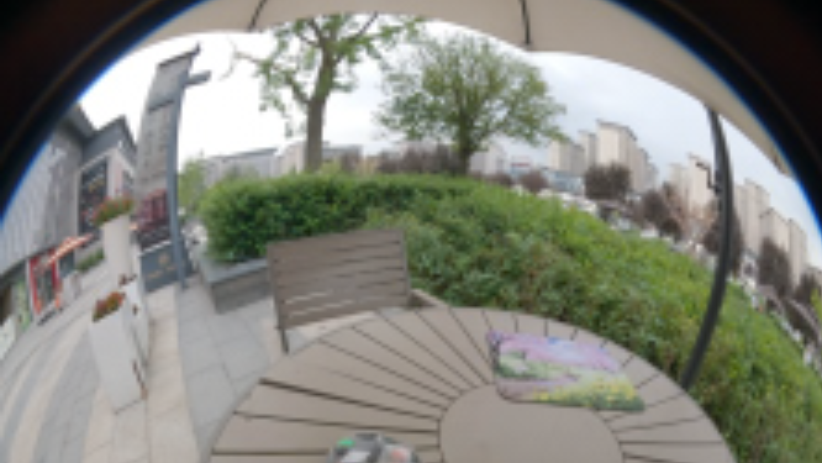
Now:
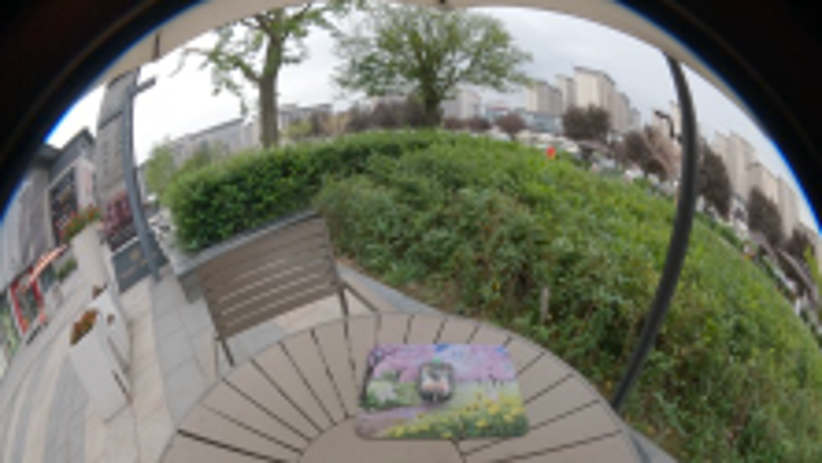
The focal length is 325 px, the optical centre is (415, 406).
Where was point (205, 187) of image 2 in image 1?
[250, 198]
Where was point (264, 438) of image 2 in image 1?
[392, 394]
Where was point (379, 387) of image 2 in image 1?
[510, 361]
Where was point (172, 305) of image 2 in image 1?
[199, 313]
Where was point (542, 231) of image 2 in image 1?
[582, 278]
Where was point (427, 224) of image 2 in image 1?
[468, 265]
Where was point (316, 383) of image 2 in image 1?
[440, 352]
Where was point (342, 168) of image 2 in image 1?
[383, 205]
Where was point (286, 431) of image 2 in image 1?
[420, 389]
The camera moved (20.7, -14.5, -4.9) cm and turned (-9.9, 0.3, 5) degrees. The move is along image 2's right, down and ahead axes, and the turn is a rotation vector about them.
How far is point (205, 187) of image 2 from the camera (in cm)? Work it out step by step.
Match in image 1: (250, 198)
Lens distortion: too large to triangulate
Depth by eye ≈ 203.9 cm
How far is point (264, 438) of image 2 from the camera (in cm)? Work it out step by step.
Match in image 1: (392, 394)
Lens distortion: too large to triangulate
Depth by eye ≈ 49.1 cm
